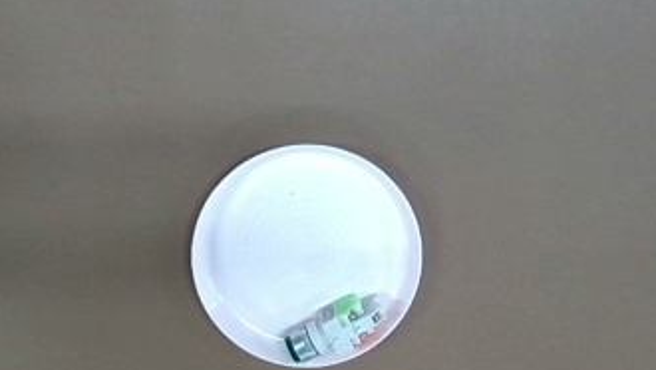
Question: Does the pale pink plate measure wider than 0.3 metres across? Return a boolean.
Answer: false

